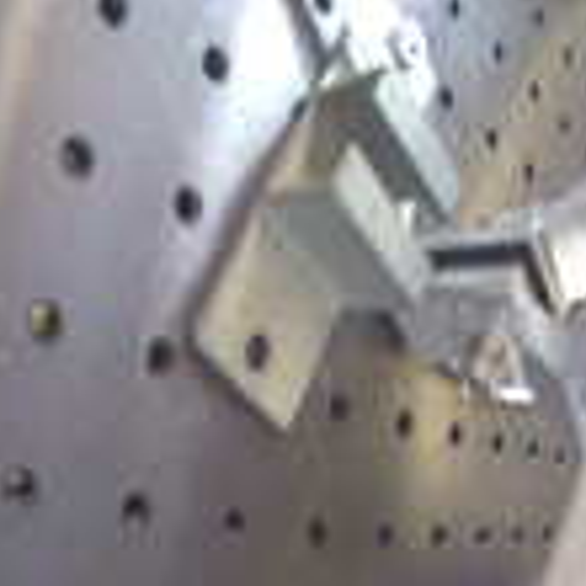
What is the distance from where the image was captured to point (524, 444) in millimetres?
191

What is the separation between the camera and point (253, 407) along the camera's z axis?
12.5 centimetres

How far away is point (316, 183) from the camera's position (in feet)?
0.35

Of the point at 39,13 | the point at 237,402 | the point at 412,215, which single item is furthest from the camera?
the point at 412,215

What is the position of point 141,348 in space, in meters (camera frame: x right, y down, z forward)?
(-0.030, 0.008, 0.109)

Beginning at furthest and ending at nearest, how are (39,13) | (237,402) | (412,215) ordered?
(412,215), (237,402), (39,13)

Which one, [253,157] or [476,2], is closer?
[253,157]

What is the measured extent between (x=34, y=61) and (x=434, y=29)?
0.372 ft

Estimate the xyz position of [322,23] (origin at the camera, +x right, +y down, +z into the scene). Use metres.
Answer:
(0.007, -0.050, 0.132)

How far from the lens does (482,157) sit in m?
0.17

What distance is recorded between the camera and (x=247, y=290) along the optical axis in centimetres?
11.9

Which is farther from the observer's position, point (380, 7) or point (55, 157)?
point (380, 7)

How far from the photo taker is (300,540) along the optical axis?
0.13 metres

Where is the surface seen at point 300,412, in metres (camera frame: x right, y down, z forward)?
(0.002, 0.021, 0.132)

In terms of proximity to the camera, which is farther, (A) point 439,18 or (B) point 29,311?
(A) point 439,18

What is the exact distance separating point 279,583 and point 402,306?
59mm

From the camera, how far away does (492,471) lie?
0.18 meters

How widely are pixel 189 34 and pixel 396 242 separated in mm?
54

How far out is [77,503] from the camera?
0.10 meters

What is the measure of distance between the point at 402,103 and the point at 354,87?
0.01m

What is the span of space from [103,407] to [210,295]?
0.03m

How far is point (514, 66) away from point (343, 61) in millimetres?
84

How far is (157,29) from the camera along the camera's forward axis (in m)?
0.11
